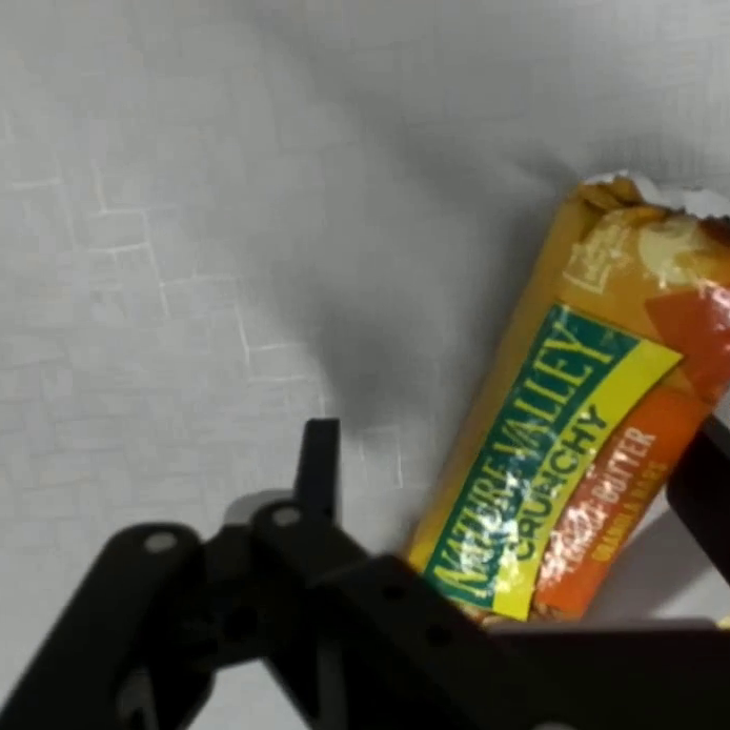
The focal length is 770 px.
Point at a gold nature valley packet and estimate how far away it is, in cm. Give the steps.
Pixel: (655, 296)
Opposite edges: (502, 337), (679, 455)
Apparent size = √((679 - 502)² + (455 - 337)²) = 213 px
Physical size ≈ 3.9 cm
Distance = focal length × physical size / apparent size = 770 × 3.9 / 213 = 14.1 cm
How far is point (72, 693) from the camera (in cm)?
8.3
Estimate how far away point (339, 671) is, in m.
0.095
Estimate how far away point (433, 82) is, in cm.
14.9
